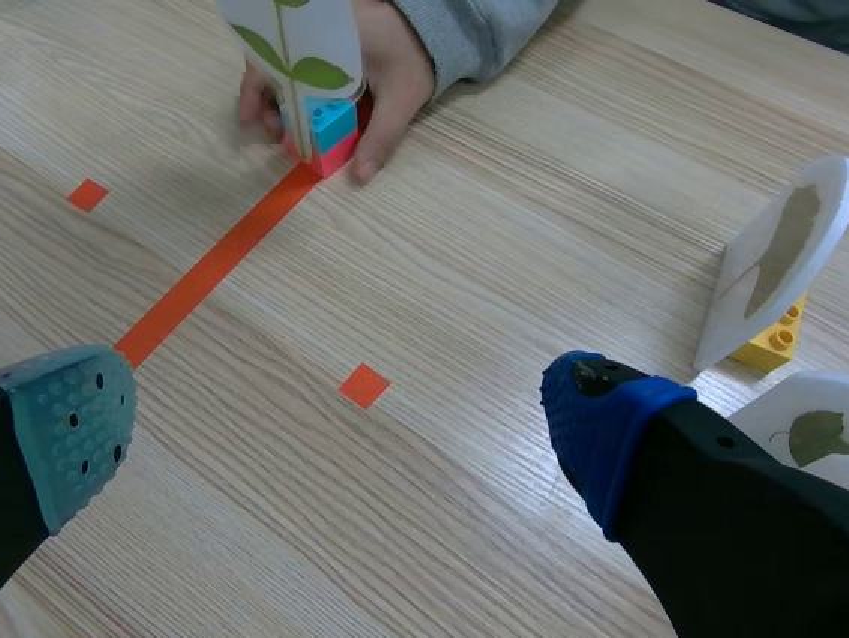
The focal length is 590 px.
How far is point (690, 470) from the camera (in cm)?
8.3
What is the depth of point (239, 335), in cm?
32.4
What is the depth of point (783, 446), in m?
0.251
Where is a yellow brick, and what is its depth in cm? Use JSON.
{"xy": [768, 352], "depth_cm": 29.6}
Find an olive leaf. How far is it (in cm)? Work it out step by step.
Pixel: (312, 71)
Endpoints: (294, 65), (347, 82)
Apparent size = sqrt((347 - 294)^2 + (82 - 65)^2) = 56 px
Physical size ≈ 2.8 cm
Depth = focal length * physical size / apparent size = 590 * 2.8 / 56 = 29.5 cm
